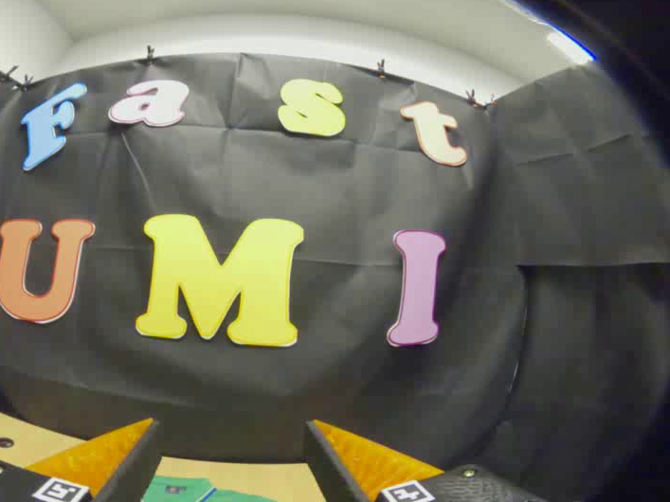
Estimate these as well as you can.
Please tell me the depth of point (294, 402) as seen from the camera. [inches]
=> Approximately 22.9 inches.
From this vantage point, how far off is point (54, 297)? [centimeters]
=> Roughly 45.4 centimeters from the viewpoint.
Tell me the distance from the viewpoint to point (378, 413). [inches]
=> It's 25.2 inches away.
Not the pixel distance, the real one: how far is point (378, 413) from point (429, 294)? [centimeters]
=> Roughly 34.8 centimeters in a straight line.
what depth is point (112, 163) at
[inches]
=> 22.8 inches, roughly.
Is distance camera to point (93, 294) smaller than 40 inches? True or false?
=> true
